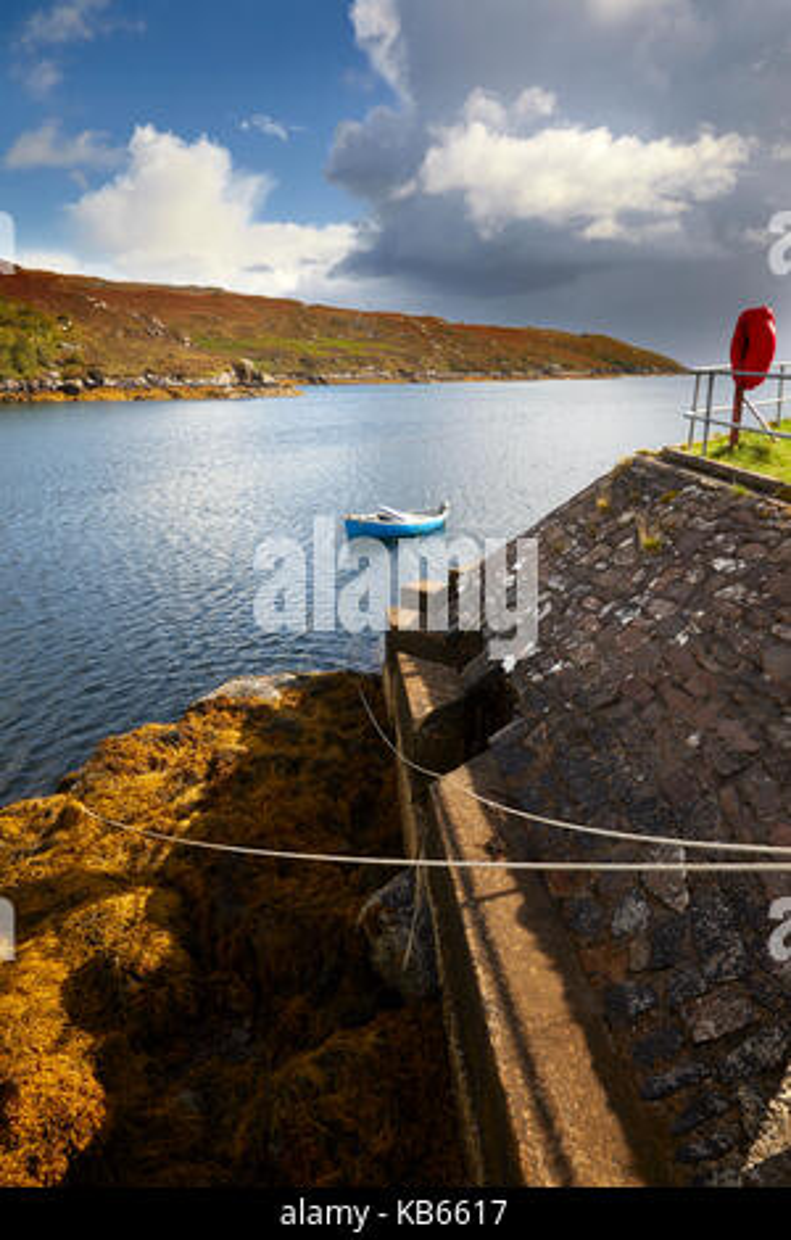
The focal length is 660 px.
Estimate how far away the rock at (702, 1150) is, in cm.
406.2
